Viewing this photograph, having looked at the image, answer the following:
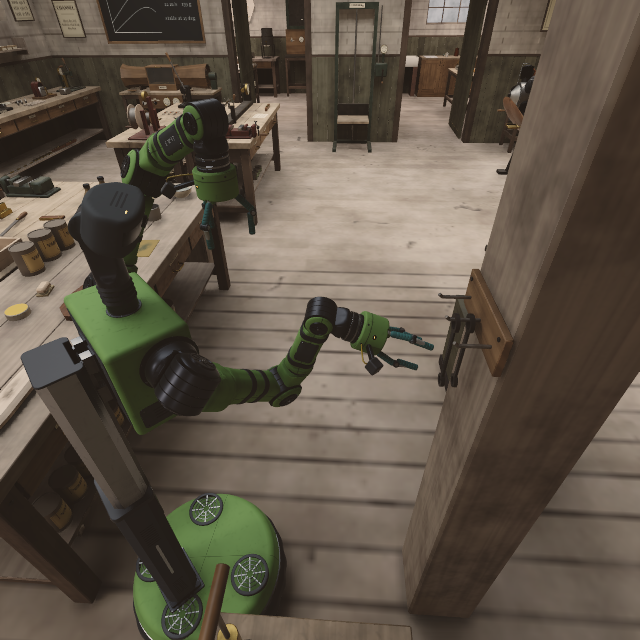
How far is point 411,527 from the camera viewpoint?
5.039 ft

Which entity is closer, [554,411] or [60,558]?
[554,411]

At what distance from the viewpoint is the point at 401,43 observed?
19.884ft

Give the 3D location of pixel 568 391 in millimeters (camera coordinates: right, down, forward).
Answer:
(465, 134, 743)

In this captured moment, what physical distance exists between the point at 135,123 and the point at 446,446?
415.2 cm

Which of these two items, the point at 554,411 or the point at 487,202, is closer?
the point at 554,411

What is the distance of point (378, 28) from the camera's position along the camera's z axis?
5.98m

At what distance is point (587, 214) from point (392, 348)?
2.26 metres

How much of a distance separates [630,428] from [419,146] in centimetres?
572.8

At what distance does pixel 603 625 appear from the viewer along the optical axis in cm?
152.3

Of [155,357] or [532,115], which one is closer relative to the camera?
[532,115]

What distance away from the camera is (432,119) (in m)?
8.32

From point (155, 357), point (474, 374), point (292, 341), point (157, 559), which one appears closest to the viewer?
point (155, 357)

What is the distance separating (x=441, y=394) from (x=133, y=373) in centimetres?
204.1

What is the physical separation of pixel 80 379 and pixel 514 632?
177.0cm

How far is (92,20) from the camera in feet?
20.13

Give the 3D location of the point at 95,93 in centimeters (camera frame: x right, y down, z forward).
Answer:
(-369.5, -372.8, 654.6)

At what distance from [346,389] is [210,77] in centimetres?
597.3

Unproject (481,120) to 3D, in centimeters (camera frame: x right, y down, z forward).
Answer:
(269.9, -333.4, 664.7)

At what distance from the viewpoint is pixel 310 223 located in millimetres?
4370

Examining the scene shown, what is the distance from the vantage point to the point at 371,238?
4076 millimetres

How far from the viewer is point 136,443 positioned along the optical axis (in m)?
2.18

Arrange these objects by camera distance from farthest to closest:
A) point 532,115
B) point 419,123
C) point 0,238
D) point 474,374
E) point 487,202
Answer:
point 419,123, point 487,202, point 0,238, point 474,374, point 532,115
